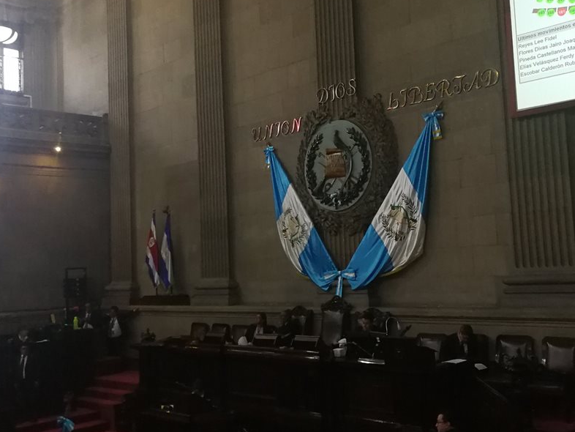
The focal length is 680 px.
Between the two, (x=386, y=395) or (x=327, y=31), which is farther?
(x=327, y=31)

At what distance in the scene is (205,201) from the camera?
12.6 m

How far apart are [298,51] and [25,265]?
7.04 metres

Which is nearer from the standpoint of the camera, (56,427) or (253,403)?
(253,403)

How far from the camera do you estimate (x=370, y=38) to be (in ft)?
33.3

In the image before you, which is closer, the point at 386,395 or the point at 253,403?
the point at 386,395

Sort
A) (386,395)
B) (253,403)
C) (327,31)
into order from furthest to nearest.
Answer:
(327,31)
(253,403)
(386,395)

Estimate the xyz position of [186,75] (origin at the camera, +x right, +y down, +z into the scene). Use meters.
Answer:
(-2.00, -2.77, 13.37)

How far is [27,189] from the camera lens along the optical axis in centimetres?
1390

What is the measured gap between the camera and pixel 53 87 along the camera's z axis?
56.3 ft

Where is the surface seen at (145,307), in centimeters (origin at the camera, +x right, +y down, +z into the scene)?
(-281, 180, 1365)

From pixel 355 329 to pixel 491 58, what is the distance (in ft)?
13.2

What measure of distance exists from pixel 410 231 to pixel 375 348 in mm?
3315

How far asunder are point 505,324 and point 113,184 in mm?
9644

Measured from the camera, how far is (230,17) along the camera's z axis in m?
12.5

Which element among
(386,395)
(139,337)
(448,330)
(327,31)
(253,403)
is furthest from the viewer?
(139,337)

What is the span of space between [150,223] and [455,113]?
24.1 feet

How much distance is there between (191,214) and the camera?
43.2 feet

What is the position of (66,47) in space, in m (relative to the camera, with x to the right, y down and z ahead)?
(-5.56, -4.23, 17.05)

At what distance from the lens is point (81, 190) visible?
14.8 meters

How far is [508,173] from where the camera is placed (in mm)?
8397

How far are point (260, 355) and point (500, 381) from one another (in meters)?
2.36

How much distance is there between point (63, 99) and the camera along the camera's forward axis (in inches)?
673
